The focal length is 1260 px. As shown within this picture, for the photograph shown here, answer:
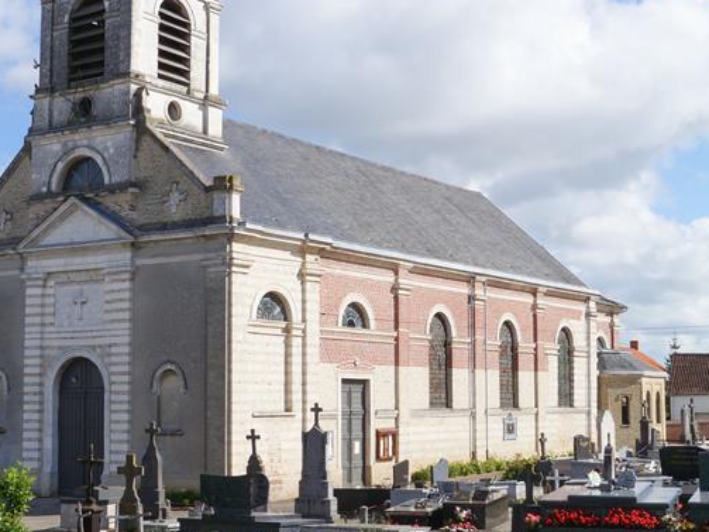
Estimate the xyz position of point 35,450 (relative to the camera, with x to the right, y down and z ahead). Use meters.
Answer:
(-7.66, 4.44, 30.31)

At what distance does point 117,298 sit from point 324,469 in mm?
7442

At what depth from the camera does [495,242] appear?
4270cm

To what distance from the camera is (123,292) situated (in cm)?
2939

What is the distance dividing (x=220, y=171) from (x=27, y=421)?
25.1 feet

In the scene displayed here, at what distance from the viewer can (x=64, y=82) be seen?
3111cm

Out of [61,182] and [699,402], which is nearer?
[61,182]

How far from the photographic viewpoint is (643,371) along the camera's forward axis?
46819 millimetres

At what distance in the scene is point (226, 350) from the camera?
90.9 ft

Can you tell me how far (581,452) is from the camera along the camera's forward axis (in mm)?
37957

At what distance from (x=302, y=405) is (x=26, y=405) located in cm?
680

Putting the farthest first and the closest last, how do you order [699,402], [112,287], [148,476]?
[699,402], [112,287], [148,476]

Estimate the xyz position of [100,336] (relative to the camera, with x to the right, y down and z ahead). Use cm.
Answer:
(-598, 166, 2966)

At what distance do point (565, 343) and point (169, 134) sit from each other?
1893cm

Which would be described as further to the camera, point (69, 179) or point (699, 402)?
point (699, 402)

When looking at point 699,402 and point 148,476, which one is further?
point 699,402

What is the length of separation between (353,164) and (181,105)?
9018 mm

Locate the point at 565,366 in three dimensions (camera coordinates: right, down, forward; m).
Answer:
(7.26, 3.43, 43.50)

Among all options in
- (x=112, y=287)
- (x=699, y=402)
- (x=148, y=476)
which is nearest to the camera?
(x=148, y=476)

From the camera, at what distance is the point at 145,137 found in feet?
96.6

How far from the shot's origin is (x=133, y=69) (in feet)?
97.3

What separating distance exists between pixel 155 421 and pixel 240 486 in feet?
23.0

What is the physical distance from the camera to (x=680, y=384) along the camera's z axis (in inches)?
2896
